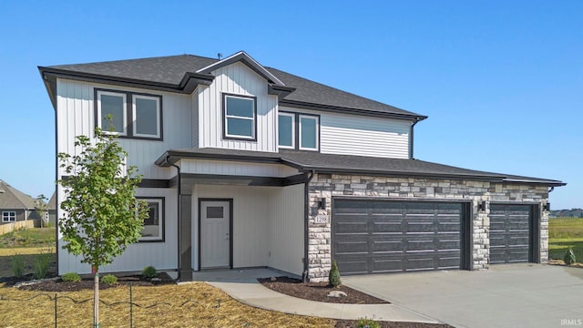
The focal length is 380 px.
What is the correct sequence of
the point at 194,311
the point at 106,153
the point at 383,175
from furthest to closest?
the point at 383,175, the point at 194,311, the point at 106,153

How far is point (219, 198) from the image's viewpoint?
41.6ft

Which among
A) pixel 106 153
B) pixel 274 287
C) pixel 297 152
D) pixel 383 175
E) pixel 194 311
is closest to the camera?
pixel 106 153

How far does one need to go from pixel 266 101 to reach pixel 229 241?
4.90 m

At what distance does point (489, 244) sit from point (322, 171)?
7163 millimetres

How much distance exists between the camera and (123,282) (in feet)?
33.9

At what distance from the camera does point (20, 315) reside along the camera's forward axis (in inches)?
293

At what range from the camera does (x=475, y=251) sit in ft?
41.4

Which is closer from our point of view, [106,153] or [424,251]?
[106,153]

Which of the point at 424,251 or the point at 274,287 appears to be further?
the point at 424,251

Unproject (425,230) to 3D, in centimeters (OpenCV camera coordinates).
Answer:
(429, 214, 1212)

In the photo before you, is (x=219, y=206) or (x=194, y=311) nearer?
(x=194, y=311)

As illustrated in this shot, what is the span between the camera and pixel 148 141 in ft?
39.8

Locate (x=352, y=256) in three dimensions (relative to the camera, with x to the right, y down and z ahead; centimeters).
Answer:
(176, 268, 1101)

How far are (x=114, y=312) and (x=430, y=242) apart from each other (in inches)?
362

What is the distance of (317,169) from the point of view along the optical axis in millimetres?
10258

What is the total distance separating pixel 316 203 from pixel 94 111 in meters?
7.25

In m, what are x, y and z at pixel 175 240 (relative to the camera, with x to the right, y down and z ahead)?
(-3.78, 2.50, 12.34)

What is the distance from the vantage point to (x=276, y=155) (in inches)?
468

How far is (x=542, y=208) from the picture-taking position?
14.4 meters

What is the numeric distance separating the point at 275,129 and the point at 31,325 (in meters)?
8.41

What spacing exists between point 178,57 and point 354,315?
1244 cm

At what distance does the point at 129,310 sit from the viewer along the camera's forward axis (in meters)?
7.69
